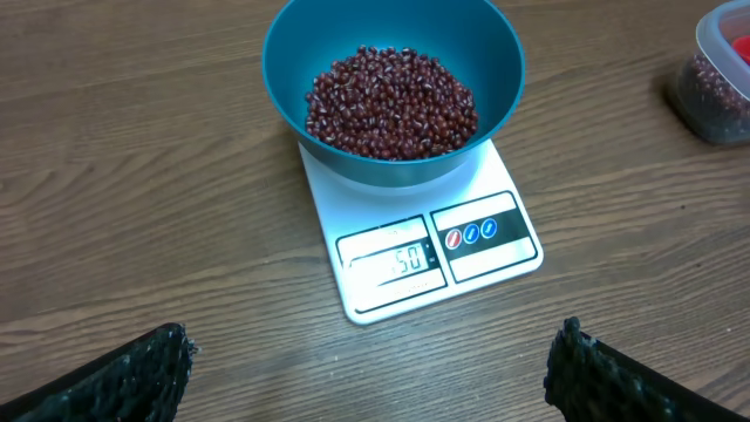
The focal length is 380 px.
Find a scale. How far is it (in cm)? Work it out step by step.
Position in the image: (434, 239)
Edge pixels: (325, 237), (512, 183)
Apparent span = √((512 - 325)² + (237 - 183)²) = 195 px
Physical span ≈ 15.1 cm
Distance = focal length · physical span / apparent span = 380 · 15.1 / 195 = 29.4 cm
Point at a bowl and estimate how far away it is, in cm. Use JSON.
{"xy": [454, 29], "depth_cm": 29.3}
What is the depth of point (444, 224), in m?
0.283
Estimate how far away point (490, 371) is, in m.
0.260
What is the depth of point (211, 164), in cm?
32.2
